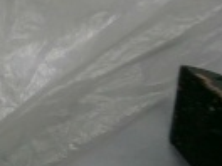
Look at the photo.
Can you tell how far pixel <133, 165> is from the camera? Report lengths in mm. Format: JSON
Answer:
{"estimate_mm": 123}
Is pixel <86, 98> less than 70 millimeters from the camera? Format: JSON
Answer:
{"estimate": false}
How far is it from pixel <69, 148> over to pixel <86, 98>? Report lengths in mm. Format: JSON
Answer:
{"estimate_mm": 17}
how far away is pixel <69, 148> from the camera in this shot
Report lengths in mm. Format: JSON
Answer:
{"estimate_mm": 120}
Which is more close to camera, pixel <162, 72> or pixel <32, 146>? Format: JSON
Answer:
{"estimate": "pixel <32, 146>"}
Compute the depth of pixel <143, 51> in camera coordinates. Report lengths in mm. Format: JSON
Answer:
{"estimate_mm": 123}
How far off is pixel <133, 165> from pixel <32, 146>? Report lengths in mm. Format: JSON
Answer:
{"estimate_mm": 39}
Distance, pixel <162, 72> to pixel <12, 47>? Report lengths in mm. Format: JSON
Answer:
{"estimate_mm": 48}
